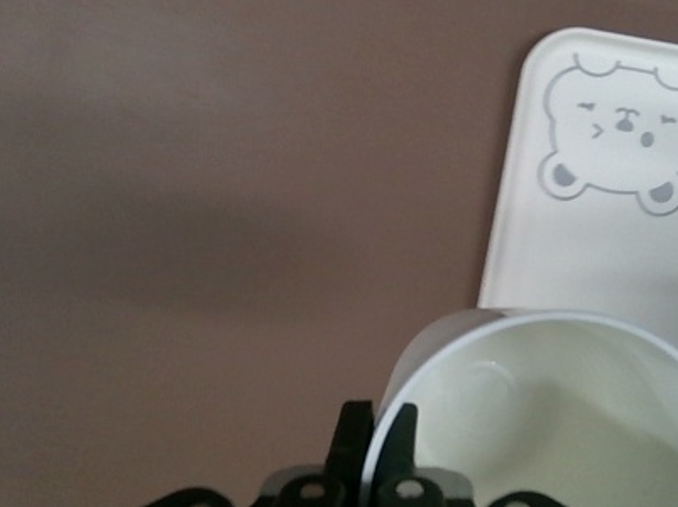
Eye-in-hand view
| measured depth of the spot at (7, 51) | 0.43 metres. |
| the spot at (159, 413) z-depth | 0.46 metres. |
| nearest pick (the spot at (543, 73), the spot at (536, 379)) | The spot at (536, 379). |
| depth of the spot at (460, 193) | 0.40 metres. |
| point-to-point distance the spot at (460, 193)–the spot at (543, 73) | 0.09 metres. |
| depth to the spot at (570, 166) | 0.39 metres. |
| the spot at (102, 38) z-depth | 0.42 metres. |
